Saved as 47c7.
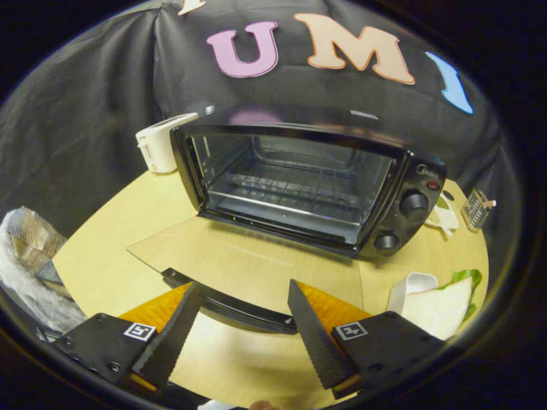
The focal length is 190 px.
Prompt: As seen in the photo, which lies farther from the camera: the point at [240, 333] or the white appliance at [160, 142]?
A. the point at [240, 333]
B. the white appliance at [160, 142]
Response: B. the white appliance at [160, 142]

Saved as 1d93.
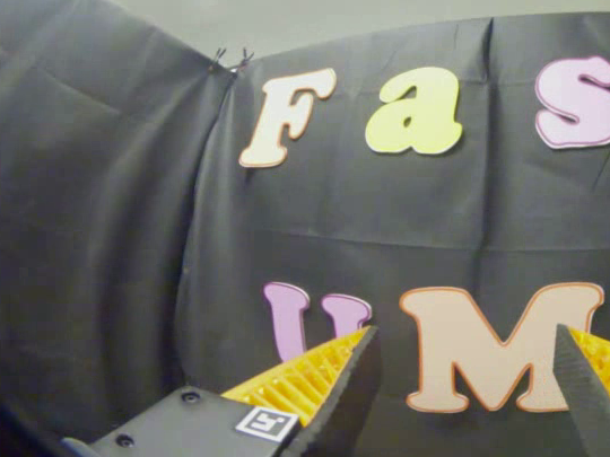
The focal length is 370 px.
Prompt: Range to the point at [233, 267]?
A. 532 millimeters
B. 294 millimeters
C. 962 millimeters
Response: C. 962 millimeters

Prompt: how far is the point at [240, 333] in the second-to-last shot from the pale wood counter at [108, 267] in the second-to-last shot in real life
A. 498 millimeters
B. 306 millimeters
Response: B. 306 millimeters

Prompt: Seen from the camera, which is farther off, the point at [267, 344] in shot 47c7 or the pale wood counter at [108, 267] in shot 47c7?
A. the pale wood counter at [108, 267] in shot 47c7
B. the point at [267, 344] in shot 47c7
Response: A. the pale wood counter at [108, 267] in shot 47c7

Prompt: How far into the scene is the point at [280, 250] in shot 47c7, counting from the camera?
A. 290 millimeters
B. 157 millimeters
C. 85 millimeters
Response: A. 290 millimeters

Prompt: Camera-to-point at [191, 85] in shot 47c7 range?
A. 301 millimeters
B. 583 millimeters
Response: B. 583 millimeters

